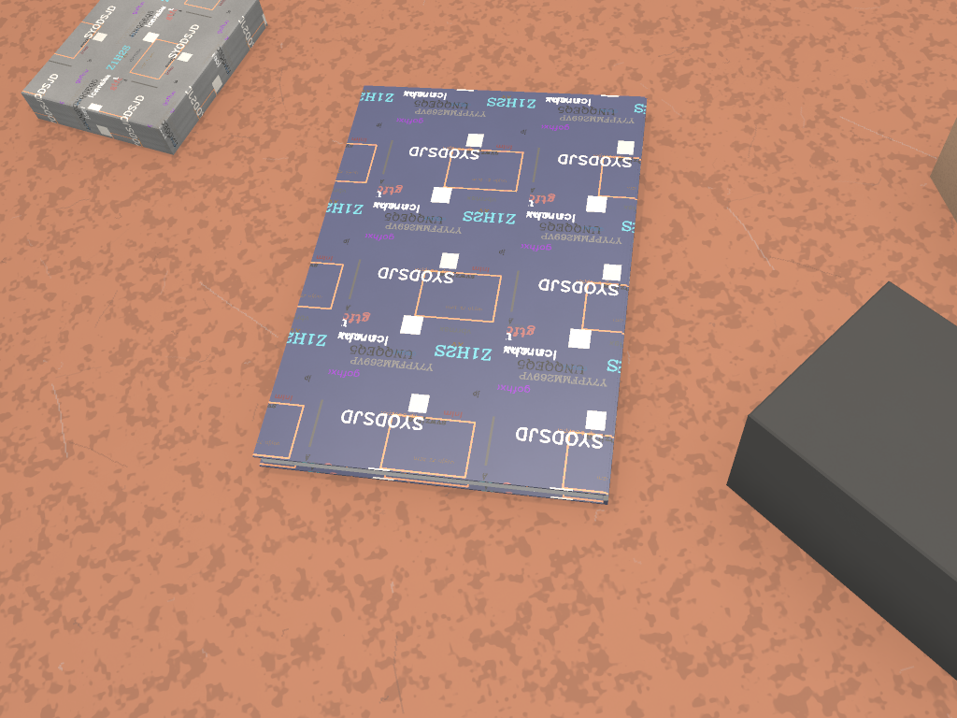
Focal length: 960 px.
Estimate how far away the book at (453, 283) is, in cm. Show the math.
Actual size ≈ 15.6 cm
Opposite edges: (309, 269), (627, 300)
Apparent size = √((627 - 309)² + (300 - 269)²) = 320 px
Distance = focal length × actual size / apparent size = 960 × 15.6 / 320 = 46.8 cm
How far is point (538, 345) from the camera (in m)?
0.438
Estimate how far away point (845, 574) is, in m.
0.372
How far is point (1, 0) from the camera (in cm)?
62.6
